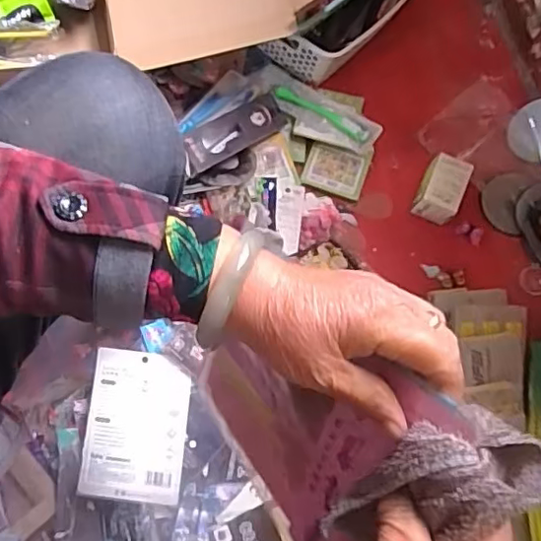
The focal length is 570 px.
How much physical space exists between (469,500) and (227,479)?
0.482 m

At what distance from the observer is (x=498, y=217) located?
0.935m

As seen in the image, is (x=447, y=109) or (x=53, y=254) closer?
(x=53, y=254)

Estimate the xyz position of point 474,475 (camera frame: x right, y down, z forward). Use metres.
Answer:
(0.087, 0.092, 0.280)

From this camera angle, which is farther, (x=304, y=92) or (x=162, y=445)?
(x=304, y=92)

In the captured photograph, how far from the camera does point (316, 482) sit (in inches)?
14.23

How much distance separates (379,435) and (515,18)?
89.8cm

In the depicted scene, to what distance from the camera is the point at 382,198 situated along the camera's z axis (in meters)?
0.926

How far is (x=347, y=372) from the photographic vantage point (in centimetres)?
30.1

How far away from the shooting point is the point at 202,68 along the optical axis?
88.4cm

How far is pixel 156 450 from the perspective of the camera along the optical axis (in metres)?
0.690

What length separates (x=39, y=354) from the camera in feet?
2.501

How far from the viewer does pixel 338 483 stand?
0.348 m

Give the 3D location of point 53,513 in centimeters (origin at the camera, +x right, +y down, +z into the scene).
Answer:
(-27.7, 30.9, 68.5)

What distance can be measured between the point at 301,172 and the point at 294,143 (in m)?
0.048

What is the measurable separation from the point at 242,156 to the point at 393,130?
261mm

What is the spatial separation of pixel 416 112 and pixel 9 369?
2.462 ft

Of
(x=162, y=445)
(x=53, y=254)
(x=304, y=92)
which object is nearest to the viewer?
(x=53, y=254)

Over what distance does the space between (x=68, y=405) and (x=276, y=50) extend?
0.622 m

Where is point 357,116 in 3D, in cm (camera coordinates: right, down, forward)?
(12.0, -23.2, 90.2)

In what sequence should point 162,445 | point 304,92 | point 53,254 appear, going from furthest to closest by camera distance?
point 304,92, point 162,445, point 53,254

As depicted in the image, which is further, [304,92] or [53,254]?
[304,92]

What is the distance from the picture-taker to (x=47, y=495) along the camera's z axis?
0.692 metres
